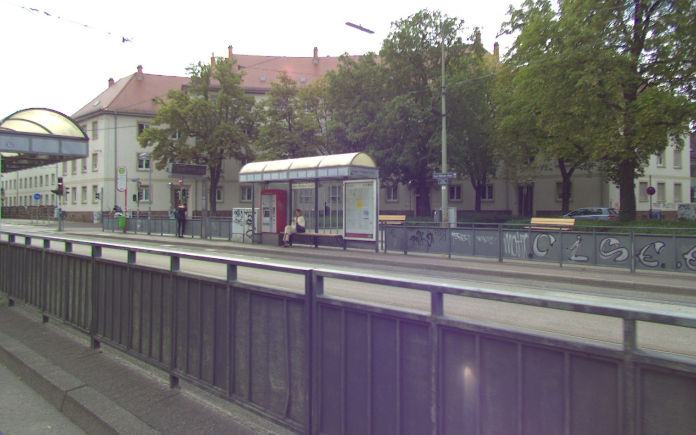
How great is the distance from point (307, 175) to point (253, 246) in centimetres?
358

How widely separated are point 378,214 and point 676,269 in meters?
7.49

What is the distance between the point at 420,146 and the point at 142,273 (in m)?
21.7

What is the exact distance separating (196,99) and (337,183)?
2746cm

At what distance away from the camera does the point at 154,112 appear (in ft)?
145

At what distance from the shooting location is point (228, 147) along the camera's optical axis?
124 feet

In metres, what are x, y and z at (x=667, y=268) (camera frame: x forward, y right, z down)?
(9.44, 6.46, 0.99)

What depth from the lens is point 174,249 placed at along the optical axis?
1662 centimetres

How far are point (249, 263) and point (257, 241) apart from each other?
16.2 ft

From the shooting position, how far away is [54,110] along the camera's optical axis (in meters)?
7.37

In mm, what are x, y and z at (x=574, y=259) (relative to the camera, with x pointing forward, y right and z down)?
(10565, 5147, 925)

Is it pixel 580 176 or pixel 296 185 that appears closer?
pixel 296 185

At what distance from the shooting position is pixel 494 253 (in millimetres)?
11730

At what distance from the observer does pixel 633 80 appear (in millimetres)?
18592

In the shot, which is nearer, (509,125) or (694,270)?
(694,270)

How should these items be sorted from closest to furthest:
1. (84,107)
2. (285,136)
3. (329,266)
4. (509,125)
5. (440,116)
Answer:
1. (329,266)
2. (509,125)
3. (440,116)
4. (285,136)
5. (84,107)

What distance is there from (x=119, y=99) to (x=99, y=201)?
9951 mm

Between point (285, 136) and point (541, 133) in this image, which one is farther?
point (285, 136)

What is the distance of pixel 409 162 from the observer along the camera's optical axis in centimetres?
2531

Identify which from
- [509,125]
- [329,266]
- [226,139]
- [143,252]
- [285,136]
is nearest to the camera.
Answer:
[329,266]

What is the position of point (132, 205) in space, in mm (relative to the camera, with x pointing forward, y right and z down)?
(43383, -20560, -1155)

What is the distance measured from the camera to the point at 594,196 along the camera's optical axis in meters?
38.3

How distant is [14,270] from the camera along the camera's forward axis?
5.75 metres
